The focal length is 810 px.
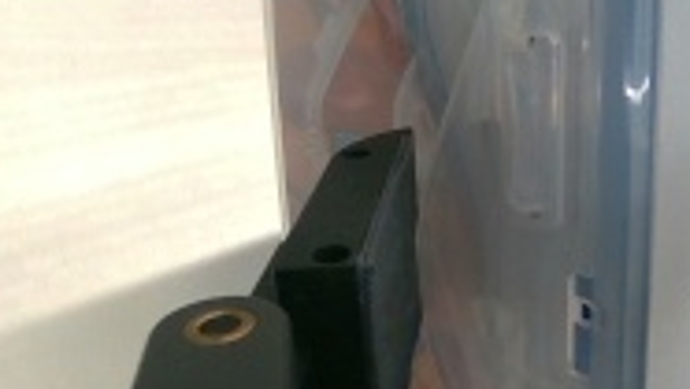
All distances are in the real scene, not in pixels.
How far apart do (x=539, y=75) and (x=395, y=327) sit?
0.04 metres

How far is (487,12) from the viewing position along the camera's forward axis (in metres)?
0.12

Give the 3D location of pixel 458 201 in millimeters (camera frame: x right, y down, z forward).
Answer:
(20, 1, 138)

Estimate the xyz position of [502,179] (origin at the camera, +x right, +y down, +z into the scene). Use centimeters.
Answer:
(2.4, -0.2, 12.3)

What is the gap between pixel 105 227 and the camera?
0.41 m

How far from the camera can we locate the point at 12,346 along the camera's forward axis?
1.162 ft

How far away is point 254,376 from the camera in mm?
75

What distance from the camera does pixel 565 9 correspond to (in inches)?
4.02

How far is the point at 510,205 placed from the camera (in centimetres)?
12.3

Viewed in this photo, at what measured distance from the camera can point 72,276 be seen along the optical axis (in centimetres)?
38.7

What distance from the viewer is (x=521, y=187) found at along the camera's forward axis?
0.391 ft

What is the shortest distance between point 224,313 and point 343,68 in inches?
3.48

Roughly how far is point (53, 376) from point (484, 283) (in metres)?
0.26

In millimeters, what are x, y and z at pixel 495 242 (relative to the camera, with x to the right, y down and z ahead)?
(25, 8, 130)

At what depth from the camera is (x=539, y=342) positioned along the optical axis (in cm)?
12.5
